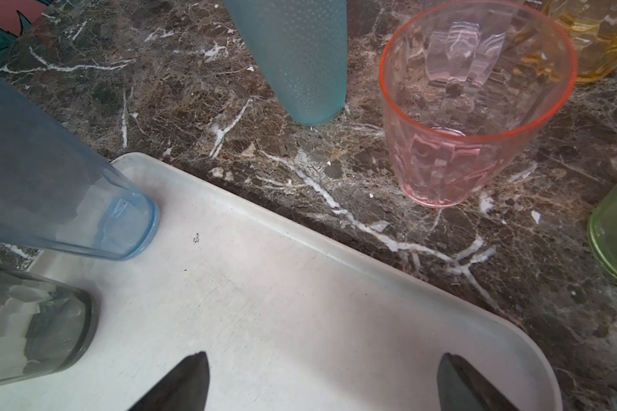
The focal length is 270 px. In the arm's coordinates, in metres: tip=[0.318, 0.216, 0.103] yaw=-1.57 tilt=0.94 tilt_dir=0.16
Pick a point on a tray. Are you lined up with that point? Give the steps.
Tray: at (325, 334)
Going straight down, the gripper lands at: (347, 364)
Error right in the image ≈ -0.014 m
Error up in the image ≈ 0.016 m
Image right, in the arm's axes = (cos(yaw), sin(yaw)) = (cos(-1.57), sin(-1.57)) = (0.001, -1.000)
Image up, in the arm's axes = (-sin(yaw), cos(yaw)) = (1.000, 0.001)
Move = error right × image right + error up × image up = -0.014 × (0.001, -1.000) + 0.016 × (1.000, 0.001) = (0.016, 0.014) m
New position = tip + move = (0.318, 0.216) + (0.016, 0.014) = (0.334, 0.230) m
Distance to move = √(0.016² + 0.014²) = 0.021 m
Lined up (within 0.02 m)? 0.021 ≥ 0.02, so no
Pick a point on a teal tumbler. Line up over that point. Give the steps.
Teal tumbler: at (285, 2)
Going straight down, the gripper lands at: (347, 364)
Error right in the image ≈ -0.011 m
Error up in the image ≈ 0.167 m
Image right, in the arm's axes = (cos(yaw), sin(yaw)) = (cos(-1.57), sin(-1.57)) = (0.001, -1.000)
Image up, in the arm's axes = (-sin(yaw), cos(yaw)) = (1.000, 0.001)
Move = error right × image right + error up × image up = -0.011 × (0.001, -1.000) + 0.167 × (1.000, 0.001) = (0.167, 0.011) m
New position = tip + move = (0.318, 0.216) + (0.167, 0.011) = (0.485, 0.227) m
Distance to move = √(0.167² + 0.011²) = 0.167 m
Already lined up (within 0.02 m)? 0.167 ≥ 0.02, so no
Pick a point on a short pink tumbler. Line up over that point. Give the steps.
Short pink tumbler: at (478, 64)
Going straight down, the gripper lands at: (347, 364)
Error right in the image ≈ 0.094 m
Error up in the image ≈ 0.148 m
Image right, in the arm's axes = (cos(yaw), sin(yaw)) = (cos(-1.57), sin(-1.57)) = (0.001, -1.000)
Image up, in the arm's axes = (-sin(yaw), cos(yaw)) = (1.000, 0.001)
Move = error right × image right + error up × image up = 0.094 × (0.001, -1.000) + 0.148 × (1.000, 0.001) = (0.148, -0.094) m
New position = tip + move = (0.318, 0.216) + (0.148, -0.094) = (0.466, 0.122) m
Distance to move = √(0.148² + (-0.094)²) = 0.175 m
Already lined up (within 0.02 m)? 0.175 ≥ 0.02, so no
